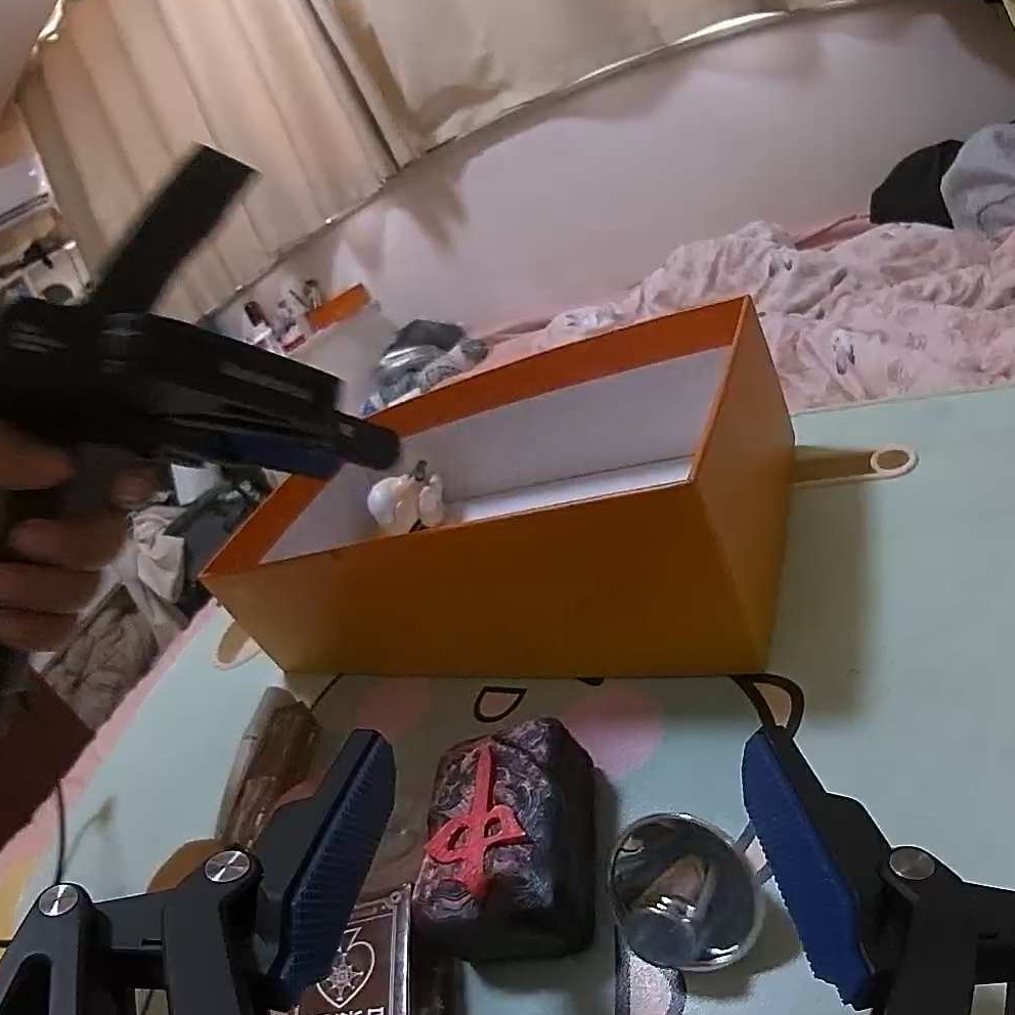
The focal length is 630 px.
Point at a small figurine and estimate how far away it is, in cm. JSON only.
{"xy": [406, 503], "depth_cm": 32.0}
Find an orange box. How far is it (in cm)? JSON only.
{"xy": [617, 472], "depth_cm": 29.4}
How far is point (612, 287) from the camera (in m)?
1.478
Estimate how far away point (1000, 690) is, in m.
0.130
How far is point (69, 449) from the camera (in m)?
0.151
